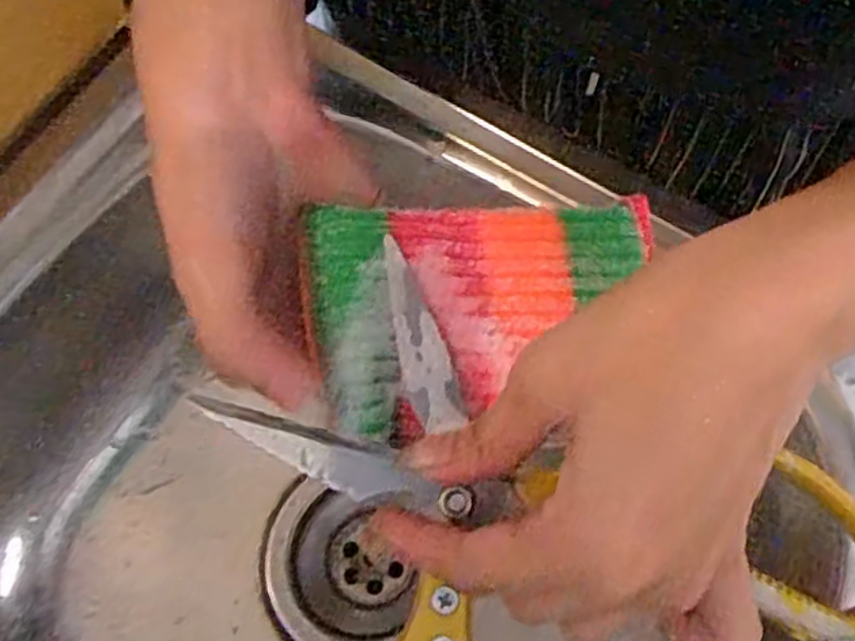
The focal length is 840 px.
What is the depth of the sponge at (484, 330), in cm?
26.8
